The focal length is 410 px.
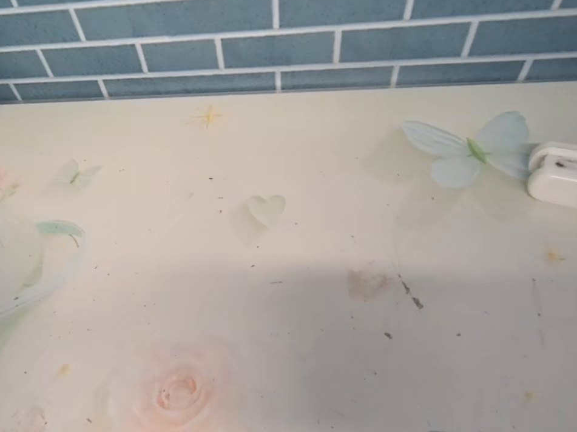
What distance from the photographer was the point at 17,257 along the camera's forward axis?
12.81 inches

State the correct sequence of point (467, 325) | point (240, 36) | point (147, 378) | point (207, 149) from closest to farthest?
point (147, 378) → point (467, 325) → point (207, 149) → point (240, 36)

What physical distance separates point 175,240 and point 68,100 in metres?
0.29

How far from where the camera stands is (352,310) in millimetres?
305

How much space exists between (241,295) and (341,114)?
0.701 ft

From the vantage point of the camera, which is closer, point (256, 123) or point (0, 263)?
point (0, 263)

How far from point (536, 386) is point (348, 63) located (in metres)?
0.33

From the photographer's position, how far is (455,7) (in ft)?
1.41

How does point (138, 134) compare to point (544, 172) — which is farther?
point (138, 134)

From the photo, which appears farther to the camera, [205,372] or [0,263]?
[0,263]

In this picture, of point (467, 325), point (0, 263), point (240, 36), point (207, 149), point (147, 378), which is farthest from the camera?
point (240, 36)

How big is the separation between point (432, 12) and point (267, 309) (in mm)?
319

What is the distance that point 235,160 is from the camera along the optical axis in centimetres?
39.6

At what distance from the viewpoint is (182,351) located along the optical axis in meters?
0.28

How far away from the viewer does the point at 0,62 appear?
1.476 ft

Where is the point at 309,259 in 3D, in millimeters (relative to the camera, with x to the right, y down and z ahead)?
(13, 32, 330)

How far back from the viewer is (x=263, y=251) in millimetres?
333

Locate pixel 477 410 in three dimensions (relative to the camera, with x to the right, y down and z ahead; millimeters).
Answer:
(109, 109, 268)

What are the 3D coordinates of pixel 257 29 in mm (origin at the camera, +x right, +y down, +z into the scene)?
(-36, -183, 437)

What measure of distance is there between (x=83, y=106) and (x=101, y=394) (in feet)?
1.06

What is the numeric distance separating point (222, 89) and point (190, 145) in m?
0.11

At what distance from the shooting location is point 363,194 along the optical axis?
37.0cm

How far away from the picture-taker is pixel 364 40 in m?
0.45
